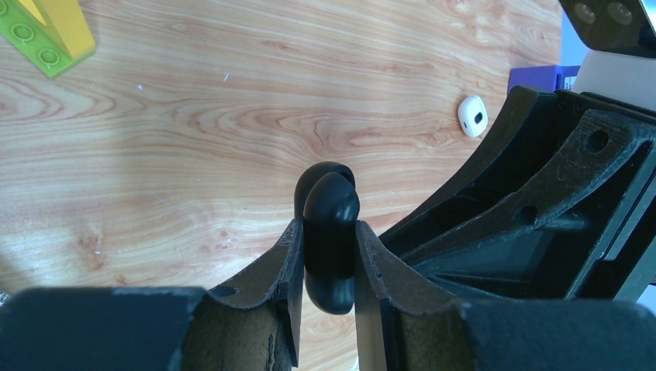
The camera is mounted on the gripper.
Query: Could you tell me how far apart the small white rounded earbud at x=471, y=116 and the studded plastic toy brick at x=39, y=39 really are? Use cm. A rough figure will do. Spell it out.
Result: forty-four centimetres
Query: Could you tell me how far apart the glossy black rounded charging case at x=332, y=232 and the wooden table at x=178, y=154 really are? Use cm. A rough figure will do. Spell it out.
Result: eighteen centimetres
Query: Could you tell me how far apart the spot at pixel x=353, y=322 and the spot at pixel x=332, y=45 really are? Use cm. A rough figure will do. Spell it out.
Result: thirty centimetres
